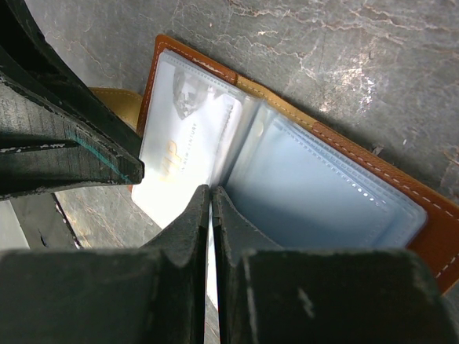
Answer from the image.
With respect to the fingers, the brown leather-like bifold card holder at (x=440, y=243) is located on the right.
The lateral correction needed for the pale grey plastic card at (x=300, y=191) is to the right.
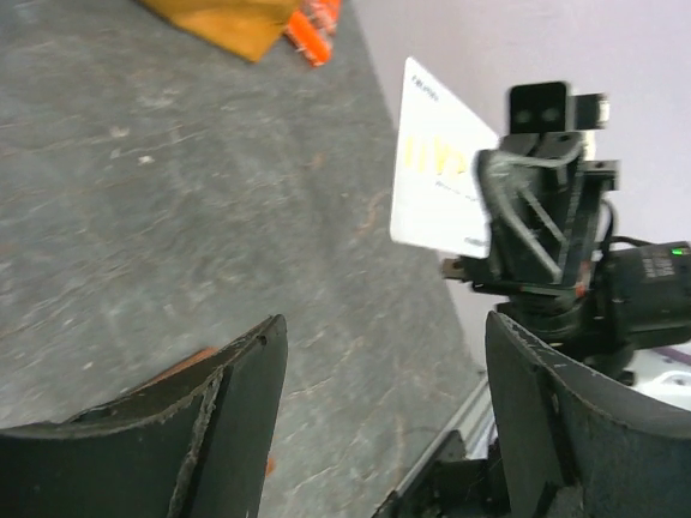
With respect to the fingers, the pale credit card at (x=438, y=209) is located on the right.
